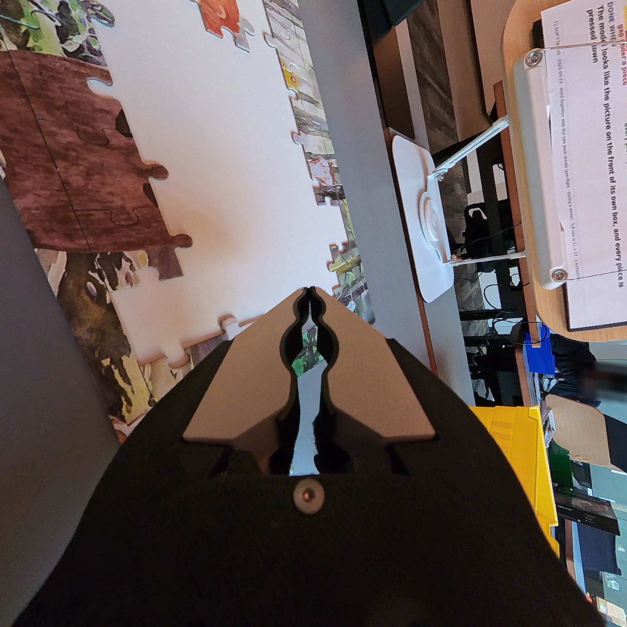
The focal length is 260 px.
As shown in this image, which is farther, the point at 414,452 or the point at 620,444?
the point at 620,444

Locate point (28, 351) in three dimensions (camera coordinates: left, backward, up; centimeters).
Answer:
(10.0, -9.3, -1.4)

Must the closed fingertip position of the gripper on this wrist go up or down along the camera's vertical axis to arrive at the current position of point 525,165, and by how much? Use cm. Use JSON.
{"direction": "up", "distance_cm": 12.9}

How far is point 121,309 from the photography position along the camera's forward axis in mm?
114

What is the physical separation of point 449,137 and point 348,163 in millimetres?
4140

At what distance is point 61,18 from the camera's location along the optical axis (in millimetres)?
107

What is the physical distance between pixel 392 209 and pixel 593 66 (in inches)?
7.47

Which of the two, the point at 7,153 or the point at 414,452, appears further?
the point at 7,153

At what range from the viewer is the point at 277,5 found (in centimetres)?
20.2

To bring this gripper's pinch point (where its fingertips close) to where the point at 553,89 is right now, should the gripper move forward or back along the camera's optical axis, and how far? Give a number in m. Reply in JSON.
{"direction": "forward", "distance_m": 0.078}

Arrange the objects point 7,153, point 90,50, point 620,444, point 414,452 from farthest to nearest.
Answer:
point 620,444 → point 90,50 → point 7,153 → point 414,452

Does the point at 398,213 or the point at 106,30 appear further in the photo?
the point at 398,213

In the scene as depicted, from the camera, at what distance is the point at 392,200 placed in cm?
32.1

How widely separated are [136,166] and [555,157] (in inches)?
13.14

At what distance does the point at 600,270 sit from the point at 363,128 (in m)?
0.270

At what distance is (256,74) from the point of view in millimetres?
181

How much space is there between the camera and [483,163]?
1.271 meters

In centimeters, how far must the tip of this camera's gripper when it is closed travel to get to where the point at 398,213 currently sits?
23.6

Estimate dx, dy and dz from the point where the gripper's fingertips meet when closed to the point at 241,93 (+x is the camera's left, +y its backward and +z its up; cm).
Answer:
(4.5, -1.6, 12.9)

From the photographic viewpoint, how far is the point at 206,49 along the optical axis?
15.4 centimetres

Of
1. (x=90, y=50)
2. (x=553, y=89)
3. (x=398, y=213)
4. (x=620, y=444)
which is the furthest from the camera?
(x=620, y=444)

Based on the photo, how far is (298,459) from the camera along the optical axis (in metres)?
0.177

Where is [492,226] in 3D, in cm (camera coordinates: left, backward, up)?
(-88.3, -129.5, 42.7)

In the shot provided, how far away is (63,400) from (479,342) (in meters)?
1.860

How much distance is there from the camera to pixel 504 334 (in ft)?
4.944

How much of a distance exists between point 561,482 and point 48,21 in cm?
269.8

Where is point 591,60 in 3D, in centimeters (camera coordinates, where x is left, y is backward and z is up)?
(-23.4, -22.1, 21.3)
